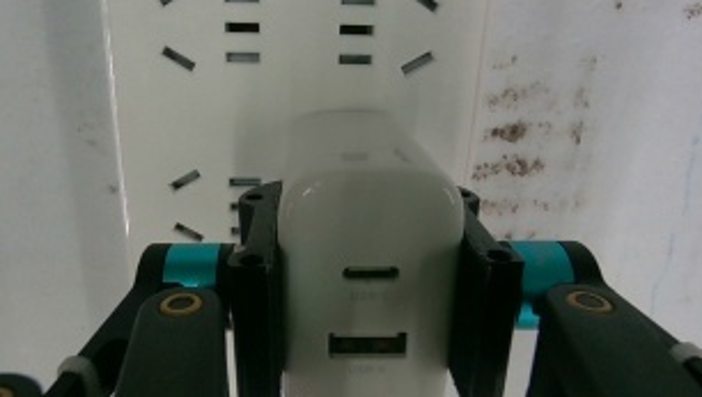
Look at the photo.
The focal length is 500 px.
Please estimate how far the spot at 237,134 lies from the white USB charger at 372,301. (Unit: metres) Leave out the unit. 0.054
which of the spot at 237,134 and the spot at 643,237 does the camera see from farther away spot at 643,237
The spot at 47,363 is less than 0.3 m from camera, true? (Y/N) Y
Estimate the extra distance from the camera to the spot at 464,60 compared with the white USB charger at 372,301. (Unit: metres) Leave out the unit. 0.033
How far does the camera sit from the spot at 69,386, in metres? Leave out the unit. 0.061
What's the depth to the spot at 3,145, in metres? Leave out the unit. 0.136
